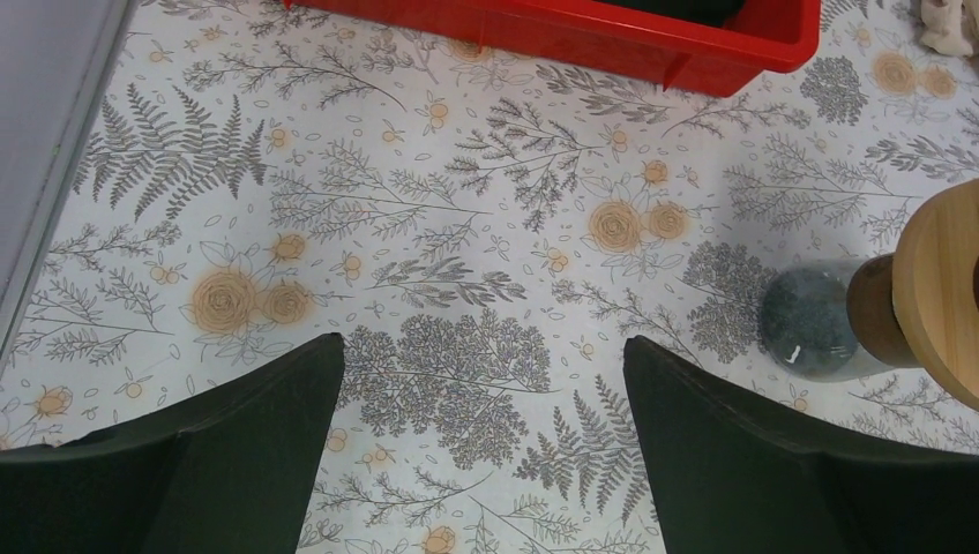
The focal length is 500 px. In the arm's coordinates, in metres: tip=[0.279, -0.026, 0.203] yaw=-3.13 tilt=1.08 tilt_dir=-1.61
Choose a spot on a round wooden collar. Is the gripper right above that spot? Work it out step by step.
Round wooden collar: at (936, 256)
Going straight down, the gripper lands at: (460, 366)
Gap right in the picture: about 0.217 m
Gap up in the picture: about 0.047 m
Picture right, in the arm's axes = (cos(yaw), sin(yaw)) = (cos(-3.13), sin(-3.13)) = (-1.000, -0.012)
Picture up, in the arm's axes = (-sin(yaw), cos(yaw)) = (0.012, -1.000)
Move = gap right * picture right + gap up * picture up = 0.217 * (-1.000, -0.012) + 0.047 * (0.012, -1.000) = (-0.216, -0.050) m
Goal = tip + move = (0.279, -0.026) + (-0.216, -0.050) = (0.063, -0.076) m
Distance to move = sqrt((-0.216)^2 + (-0.050)^2) = 0.222 m
Lined up (within 0.02 m)? 0.222 >= 0.02, so no
